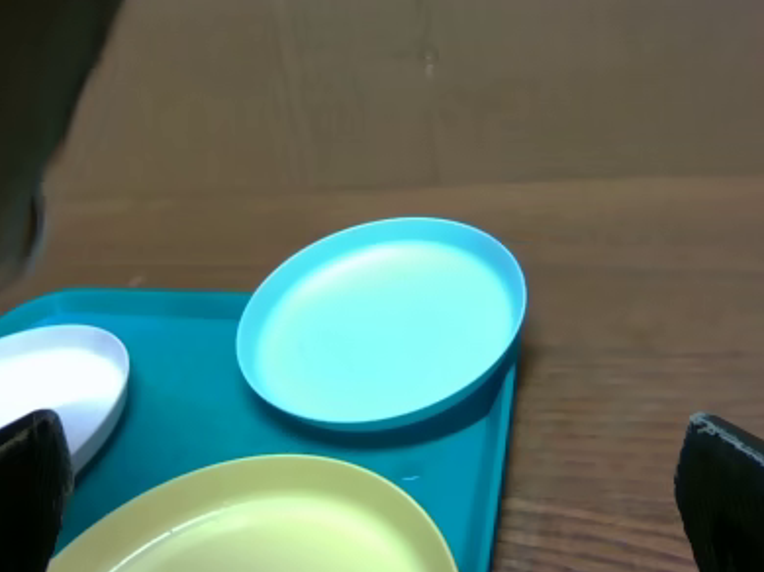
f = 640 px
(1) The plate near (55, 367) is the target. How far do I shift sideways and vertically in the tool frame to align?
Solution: Move the gripper 22.1 centimetres to the left and 20.5 centimetres down.
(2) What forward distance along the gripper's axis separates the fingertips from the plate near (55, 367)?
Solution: It's 28.4 centimetres.
